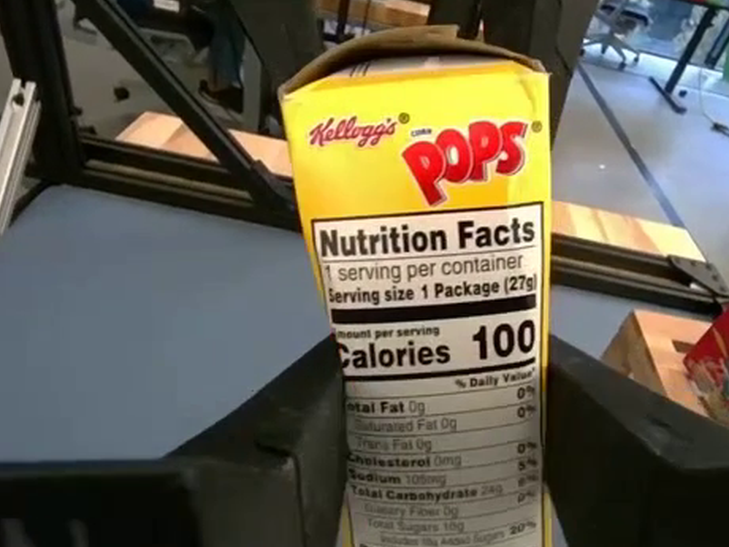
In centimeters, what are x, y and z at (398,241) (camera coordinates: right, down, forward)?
(0.5, -0.5, 7.7)

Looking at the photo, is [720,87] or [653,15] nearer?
[653,15]

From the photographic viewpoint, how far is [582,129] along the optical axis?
310.4 cm

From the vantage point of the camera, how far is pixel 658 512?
57mm

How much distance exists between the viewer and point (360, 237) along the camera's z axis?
7.7 cm

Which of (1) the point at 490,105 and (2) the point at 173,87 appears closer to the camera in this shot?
(1) the point at 490,105

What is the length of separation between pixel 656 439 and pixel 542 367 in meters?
0.027

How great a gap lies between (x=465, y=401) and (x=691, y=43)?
15.383 ft

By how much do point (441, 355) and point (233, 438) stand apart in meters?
0.034

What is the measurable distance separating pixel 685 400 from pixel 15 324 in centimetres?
45.8

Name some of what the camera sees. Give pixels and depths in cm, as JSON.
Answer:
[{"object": "nutrition panel", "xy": [430, 446], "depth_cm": 8.5}]

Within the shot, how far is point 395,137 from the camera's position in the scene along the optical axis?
72 mm

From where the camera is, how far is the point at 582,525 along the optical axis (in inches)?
3.02

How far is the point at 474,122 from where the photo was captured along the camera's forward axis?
0.234ft

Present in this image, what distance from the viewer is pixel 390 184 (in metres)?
0.074

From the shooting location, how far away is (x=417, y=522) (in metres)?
0.088

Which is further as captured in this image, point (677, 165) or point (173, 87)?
point (677, 165)

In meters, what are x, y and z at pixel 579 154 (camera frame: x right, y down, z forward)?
(1.229, -0.679, 2.832)
